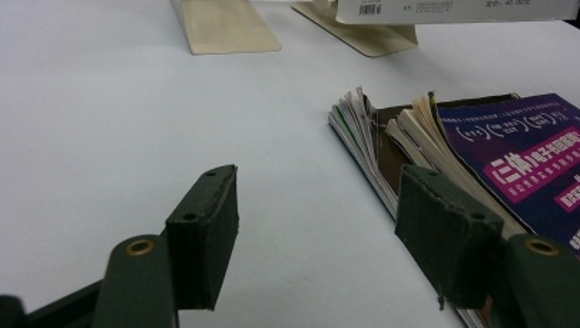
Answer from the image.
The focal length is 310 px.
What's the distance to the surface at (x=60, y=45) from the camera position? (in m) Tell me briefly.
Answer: The distance from the camera to the surface at (x=60, y=45) is 0.239 m.
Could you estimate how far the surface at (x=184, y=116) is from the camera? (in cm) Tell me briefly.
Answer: The surface at (x=184, y=116) is at a depth of 20.5 cm.
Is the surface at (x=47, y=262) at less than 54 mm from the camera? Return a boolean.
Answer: false
